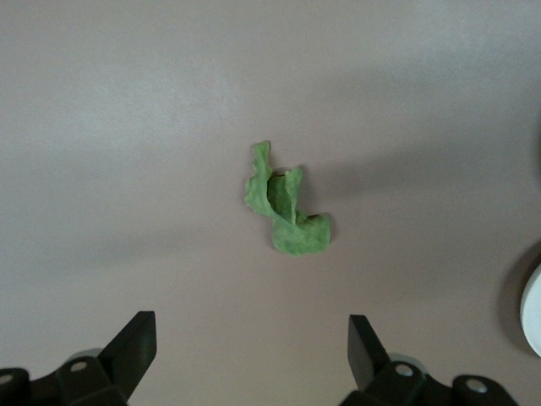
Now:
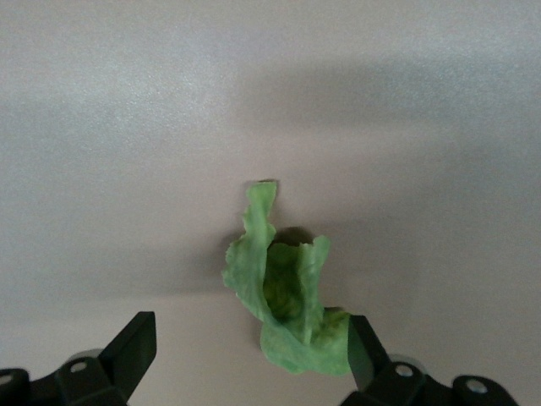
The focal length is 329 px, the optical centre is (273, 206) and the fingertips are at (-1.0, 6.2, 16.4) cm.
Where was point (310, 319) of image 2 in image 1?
[294, 210]
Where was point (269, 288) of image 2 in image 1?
[271, 200]
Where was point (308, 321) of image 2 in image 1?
[293, 211]
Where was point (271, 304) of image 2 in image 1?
[273, 208]
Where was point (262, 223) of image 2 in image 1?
[263, 164]
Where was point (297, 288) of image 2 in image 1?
[286, 197]
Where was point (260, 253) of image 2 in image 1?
[264, 179]
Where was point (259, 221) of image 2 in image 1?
[261, 162]
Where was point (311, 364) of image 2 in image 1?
[298, 237]
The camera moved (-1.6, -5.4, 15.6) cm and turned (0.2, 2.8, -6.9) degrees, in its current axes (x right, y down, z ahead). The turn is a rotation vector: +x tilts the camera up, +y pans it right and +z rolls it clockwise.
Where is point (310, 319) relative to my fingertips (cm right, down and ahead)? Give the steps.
In image 1: (294, 210)
Lens distortion: small
With the camera's turn undone = (294, 210) rotated by (-0.2, -2.8, 6.9) degrees = (277, 213)
Parallax in y = 213 - 319 = -106 px
Pixels from centre = 213 - 206 = 7 px
Depth = (focal length * move down - pixels from centre * move ahead) / parallax = (329 * (-5.4) - 7 * 15.6) / (-106) = (-1776.6 - 109.2) / (-106) = -1885.8 / (-106) = 17.8 cm
Right of the camera = (x - centre x) * depth / focal length = (310 - 273) * 17.8 / 329 = 2.0 cm
Down from the camera = (y - centre y) * depth / focal length = (319 - 206) * 17.8 / 329 = 6.1 cm
From the fingertips = (right, down, depth) - fingertips = (2.0, 6.1, 17.8) - (-1.0, 6.2, 16.4) = (3.0, -0.1, 1.4) cm
Between the fingers? maybe
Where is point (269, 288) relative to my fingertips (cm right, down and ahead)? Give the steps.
In image 1: (271, 200)
Lens distortion: small
With the camera's turn undone = (271, 200) rotated by (-0.2, -2.8, 6.9) degrees = (256, 200)
Parallax in y = 200 - 288 = -88 px
Pixels from centre = 200 - 206 = -6 px
Depth = (focal length * move down - pixels from centre * move ahead) / parallax = (329 * (-5.4) - (-6) * 15.6) / (-88) = (-1776.6 - (-93.6)) / (-88) = -1683 / (-88) = 19.1 cm
Right of the camera = (x - centre x) * depth / focal length = (269 - 273) * 19.1 / 329 = -0.2 cm
Down from the camera = (y - centre y) * depth / focal length = (288 - 206) * 19.1 / 329 = 4.8 cm
From the fingertips = (right, down, depth) - fingertips = (-0.2, 4.8, 19.1) - (-1.0, 6.2, 16.4) = (0.8, -1.4, 2.7) cm
Between the fingers? no
